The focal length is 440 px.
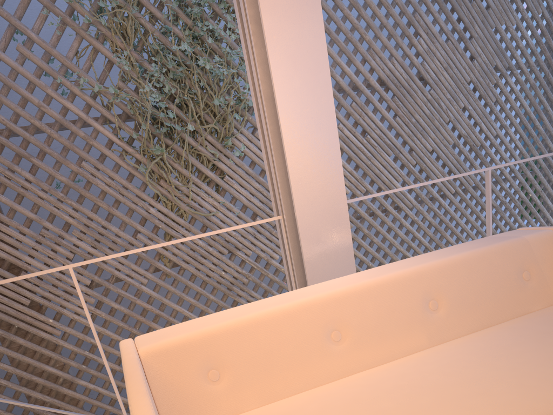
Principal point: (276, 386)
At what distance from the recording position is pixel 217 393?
0.77 m

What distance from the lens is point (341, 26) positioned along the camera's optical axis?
2.63 metres

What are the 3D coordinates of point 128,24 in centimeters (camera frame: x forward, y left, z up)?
(217, 72, 176)

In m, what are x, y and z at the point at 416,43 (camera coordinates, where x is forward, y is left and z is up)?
(2.87, -0.90, 2.21)

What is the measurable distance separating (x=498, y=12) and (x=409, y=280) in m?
3.51

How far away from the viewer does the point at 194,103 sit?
7.80ft

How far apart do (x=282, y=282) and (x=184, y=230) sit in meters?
0.70

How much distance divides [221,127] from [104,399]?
2.56 metres

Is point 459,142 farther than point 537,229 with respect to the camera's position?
Yes

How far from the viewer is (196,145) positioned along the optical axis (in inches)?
96.1

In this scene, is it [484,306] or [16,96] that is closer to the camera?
[484,306]

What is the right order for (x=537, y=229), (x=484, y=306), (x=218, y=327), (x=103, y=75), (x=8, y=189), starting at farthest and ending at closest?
(x=8, y=189) → (x=103, y=75) → (x=537, y=229) → (x=484, y=306) → (x=218, y=327)

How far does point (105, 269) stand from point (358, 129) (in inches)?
118

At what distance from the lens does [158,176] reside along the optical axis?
2.41 meters

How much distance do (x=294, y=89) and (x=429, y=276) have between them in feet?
1.87

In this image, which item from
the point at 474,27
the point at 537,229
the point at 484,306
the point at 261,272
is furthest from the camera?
the point at 474,27

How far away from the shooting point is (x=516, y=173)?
3.57 m

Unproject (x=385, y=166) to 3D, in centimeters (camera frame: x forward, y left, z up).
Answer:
(301, -74, 149)

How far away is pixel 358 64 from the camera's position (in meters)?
2.74

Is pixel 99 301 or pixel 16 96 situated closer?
pixel 99 301

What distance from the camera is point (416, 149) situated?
3084 millimetres

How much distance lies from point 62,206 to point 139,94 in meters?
0.68

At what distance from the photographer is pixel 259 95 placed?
3.65 ft
